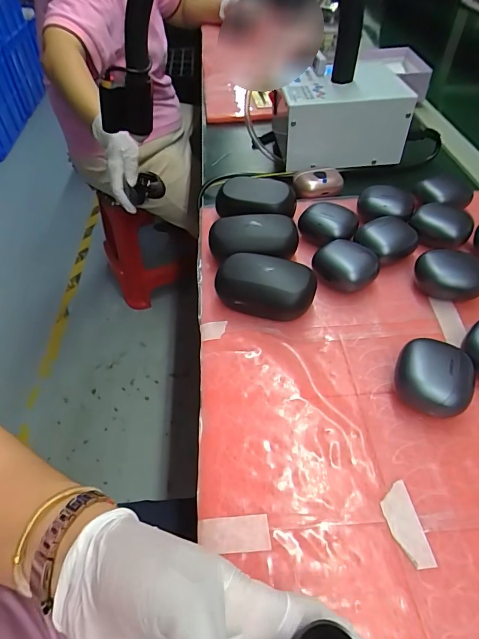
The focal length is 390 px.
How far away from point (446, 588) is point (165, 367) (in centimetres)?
102.6

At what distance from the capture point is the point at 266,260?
0.347 meters

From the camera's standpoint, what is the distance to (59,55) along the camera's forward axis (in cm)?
68.0

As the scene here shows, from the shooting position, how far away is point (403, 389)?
0.280 meters

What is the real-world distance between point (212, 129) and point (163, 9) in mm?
655

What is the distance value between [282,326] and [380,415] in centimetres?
10.7

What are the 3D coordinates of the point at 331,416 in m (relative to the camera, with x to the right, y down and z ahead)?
(0.067, 0.070, 0.285)

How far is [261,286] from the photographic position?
33.0 cm

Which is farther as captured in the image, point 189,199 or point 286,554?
point 189,199

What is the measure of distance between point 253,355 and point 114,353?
100.2cm

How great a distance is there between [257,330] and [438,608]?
215 mm

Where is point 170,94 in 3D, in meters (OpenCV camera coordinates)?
(-0.176, -0.570, 0.999)

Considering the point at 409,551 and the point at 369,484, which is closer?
the point at 409,551

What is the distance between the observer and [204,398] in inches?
11.94

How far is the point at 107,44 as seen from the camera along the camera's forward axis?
2.504 feet

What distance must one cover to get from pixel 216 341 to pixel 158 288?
3.414 ft

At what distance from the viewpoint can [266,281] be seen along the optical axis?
1.080ft

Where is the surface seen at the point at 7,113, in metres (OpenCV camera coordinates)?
(-1.211, -1.077, 2.061)

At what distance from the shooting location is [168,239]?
1403 mm

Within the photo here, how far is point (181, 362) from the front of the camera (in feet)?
3.862

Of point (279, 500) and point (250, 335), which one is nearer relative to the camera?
point (279, 500)

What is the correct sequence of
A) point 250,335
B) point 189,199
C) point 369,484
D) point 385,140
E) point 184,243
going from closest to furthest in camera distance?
point 369,484
point 250,335
point 385,140
point 189,199
point 184,243

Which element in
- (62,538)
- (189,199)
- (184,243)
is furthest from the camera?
(184,243)
